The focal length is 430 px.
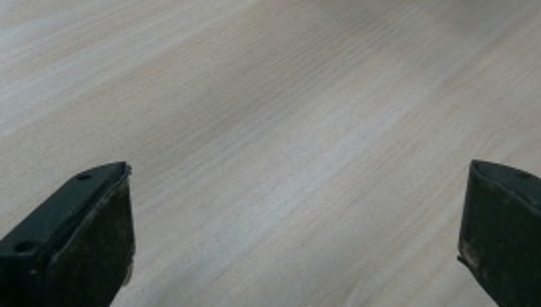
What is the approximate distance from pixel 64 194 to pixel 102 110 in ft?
0.263

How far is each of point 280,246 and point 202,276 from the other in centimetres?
2.4

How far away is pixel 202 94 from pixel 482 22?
0.130 metres

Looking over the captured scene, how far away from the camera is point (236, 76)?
0.540 ft

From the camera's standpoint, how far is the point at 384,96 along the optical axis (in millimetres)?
166

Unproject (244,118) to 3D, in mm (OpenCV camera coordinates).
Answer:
(-9, -12, 155)

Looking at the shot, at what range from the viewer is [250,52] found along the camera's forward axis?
0.172 meters

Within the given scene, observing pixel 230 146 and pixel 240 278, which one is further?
pixel 230 146

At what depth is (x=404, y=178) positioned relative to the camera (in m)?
0.146

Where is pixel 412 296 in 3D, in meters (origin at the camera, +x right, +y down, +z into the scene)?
(0.041, 0.041, 0.125)

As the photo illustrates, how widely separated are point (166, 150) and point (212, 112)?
0.022m

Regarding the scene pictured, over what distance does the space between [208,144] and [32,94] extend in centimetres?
6.6

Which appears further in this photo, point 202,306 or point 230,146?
point 230,146

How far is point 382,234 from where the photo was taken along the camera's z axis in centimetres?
13.5

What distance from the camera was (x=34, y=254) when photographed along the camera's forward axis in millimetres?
60

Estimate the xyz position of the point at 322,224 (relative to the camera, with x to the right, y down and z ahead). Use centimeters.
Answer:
(1.6, 2.2, 13.5)

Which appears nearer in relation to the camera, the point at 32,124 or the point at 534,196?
the point at 534,196

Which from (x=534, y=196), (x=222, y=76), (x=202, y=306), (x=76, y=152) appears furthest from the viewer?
(x=222, y=76)

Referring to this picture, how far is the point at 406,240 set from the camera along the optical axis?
134 millimetres

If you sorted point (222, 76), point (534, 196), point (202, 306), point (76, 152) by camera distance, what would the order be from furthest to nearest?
point (222, 76) → point (76, 152) → point (202, 306) → point (534, 196)

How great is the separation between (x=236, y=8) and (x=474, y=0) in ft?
0.365

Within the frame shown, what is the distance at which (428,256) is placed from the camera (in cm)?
13.2

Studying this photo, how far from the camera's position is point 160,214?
13.2cm
